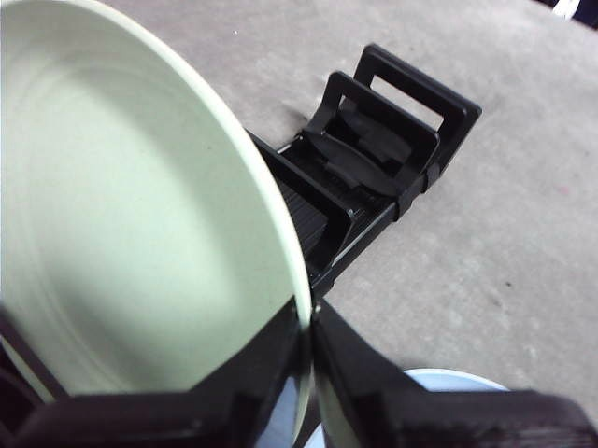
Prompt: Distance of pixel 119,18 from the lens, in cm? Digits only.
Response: 13.0

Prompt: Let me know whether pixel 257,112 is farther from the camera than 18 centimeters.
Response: yes

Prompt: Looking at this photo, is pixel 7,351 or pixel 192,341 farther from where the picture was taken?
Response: pixel 7,351

